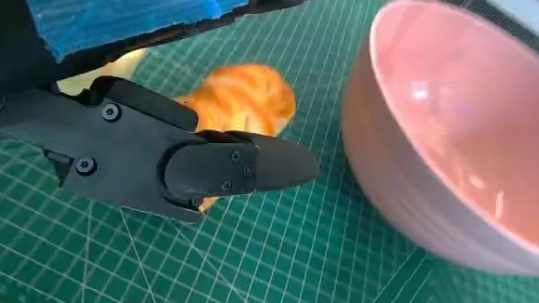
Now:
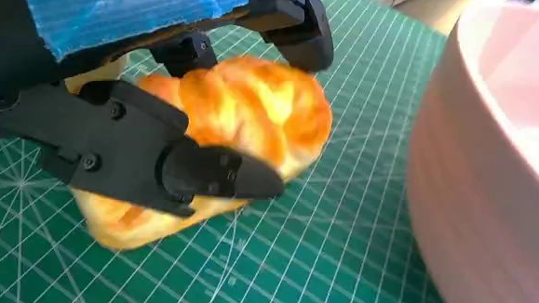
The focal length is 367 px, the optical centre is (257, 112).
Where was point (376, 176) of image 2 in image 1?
[322, 116]
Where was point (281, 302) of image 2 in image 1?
[270, 200]
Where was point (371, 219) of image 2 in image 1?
[320, 147]
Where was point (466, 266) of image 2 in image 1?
[369, 168]
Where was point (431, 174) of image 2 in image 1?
[353, 121]
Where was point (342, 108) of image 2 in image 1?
[297, 68]
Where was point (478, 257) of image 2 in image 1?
[374, 163]
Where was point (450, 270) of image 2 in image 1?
[362, 171]
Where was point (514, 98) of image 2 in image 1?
[410, 60]
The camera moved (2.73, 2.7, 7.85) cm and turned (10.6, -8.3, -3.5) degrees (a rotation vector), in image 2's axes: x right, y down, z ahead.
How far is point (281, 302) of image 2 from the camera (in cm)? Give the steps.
Match in image 1: (270, 200)
Lens distortion: small
Corrected for the turn = (270, 200) rotated by (-10.6, 8.3, 3.5) degrees = (319, 281)
Parallax in x = 319 − 281 = 38 px
Pixels from centre = 319 − 257 = 62 px
Depth = (focal length × move right − pixels from centre × move ahead) ÷ parallax = (367 × 2.73 − 62 × 7.85) ÷ 38 = (1001.91 − 486.7) ÷ 38 = 515.21 ÷ 38 = 13.6 cm
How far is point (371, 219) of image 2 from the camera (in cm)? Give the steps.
Match in image 1: (320, 147)
Lens distortion: small
Corrected for the turn = (320, 147) rotated by (-10.6, 8.3, 3.5) degrees = (376, 226)
Parallax in y = 226 − 219 = 7 px, too small to triangulate
Estimated depth ≈ 18.1 cm
